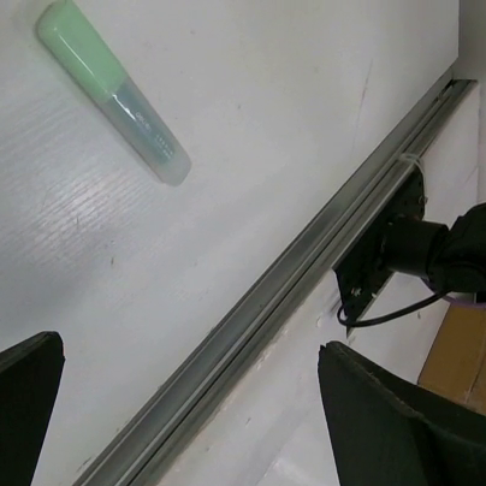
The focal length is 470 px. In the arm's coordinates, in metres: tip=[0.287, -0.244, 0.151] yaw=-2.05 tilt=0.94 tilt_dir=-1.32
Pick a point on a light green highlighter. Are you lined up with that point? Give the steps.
Light green highlighter: pixel (66, 33)
Going straight down, the gripper lands at: (3, 266)
Gap right in the image ≈ 0.036 m
Gap up in the image ≈ 0.110 m
Image right, in the arm's axes = (cos(yaw), sin(yaw)) = (cos(-2.05), sin(-2.05)) = (-0.461, -0.887)
Image up, in the arm's axes = (-sin(yaw), cos(yaw)) = (0.887, -0.461)
Move = gap right × image right + gap up × image up = 0.036 × (-0.461, -0.887) + 0.110 × (0.887, -0.461) = (0.081, -0.083) m
Goal = tip + move = (0.287, -0.244) + (0.081, -0.083) = (0.368, -0.327) m
Length of the move = √(0.081² + (-0.083)²) = 0.116 m
Lined up (within 0.02 m)? 0.116 ≥ 0.02, so no
